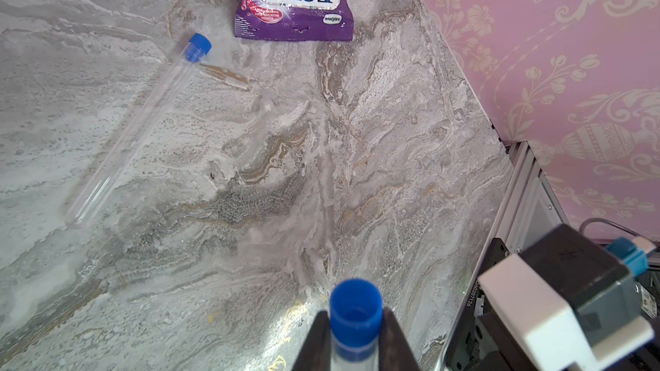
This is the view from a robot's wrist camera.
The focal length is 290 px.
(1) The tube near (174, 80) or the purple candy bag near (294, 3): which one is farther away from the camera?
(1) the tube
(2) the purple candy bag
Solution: (2) the purple candy bag
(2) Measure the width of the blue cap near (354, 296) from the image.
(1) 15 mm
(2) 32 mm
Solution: (1) 15 mm
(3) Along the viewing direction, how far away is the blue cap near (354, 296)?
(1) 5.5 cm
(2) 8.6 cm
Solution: (2) 8.6 cm
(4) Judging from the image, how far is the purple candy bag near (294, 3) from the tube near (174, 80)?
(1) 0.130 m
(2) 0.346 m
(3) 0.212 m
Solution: (1) 0.130 m
